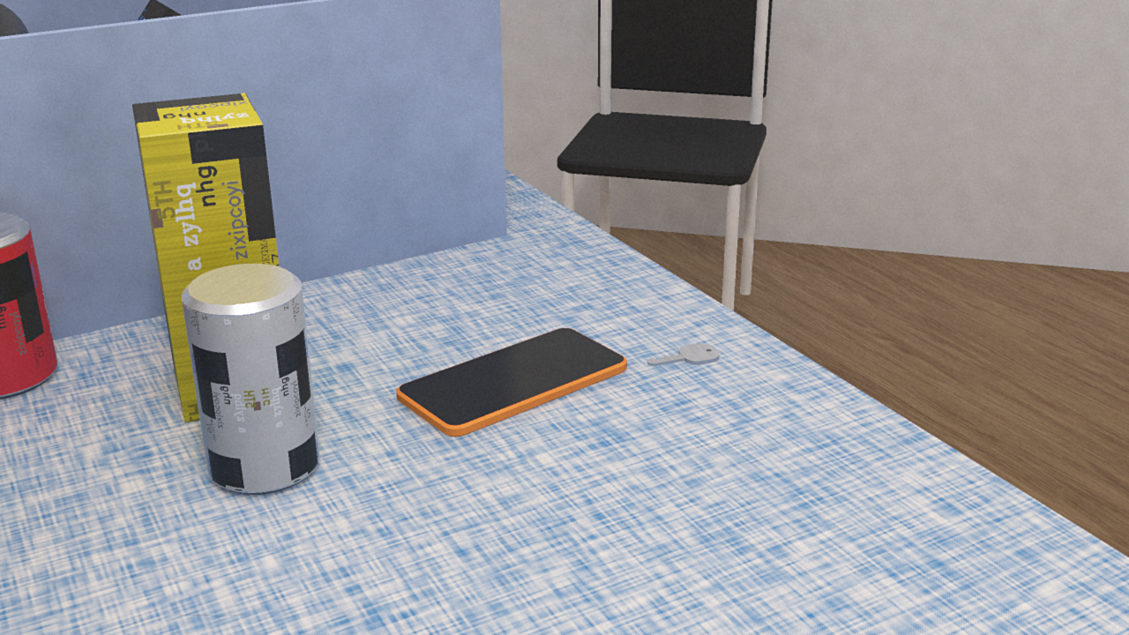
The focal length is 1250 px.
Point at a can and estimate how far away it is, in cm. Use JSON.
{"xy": [252, 377], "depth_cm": 69.1}
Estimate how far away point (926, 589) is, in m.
0.64
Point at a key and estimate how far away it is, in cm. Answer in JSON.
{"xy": [690, 355], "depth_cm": 87.8}
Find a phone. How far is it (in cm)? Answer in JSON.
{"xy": [510, 381], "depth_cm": 83.4}
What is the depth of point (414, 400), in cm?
81.1
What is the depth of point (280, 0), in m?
1.31
